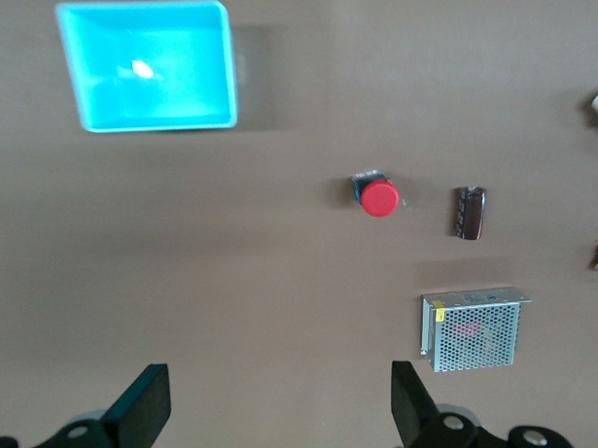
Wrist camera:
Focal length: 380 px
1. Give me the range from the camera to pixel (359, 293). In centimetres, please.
50.2
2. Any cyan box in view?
Yep
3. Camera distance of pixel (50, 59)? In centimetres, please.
40.9
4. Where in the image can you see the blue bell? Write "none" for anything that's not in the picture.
none
